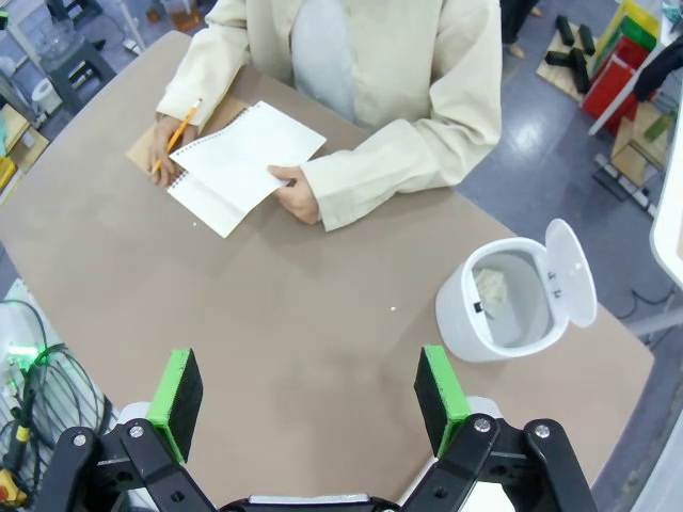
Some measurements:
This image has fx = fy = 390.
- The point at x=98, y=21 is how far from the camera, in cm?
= 195.8
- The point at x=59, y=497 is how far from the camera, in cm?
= 6.0
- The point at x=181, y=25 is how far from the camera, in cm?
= 181.4
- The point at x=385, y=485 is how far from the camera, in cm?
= 46.6
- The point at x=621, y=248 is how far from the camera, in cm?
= 150.3
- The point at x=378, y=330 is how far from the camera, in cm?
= 52.7
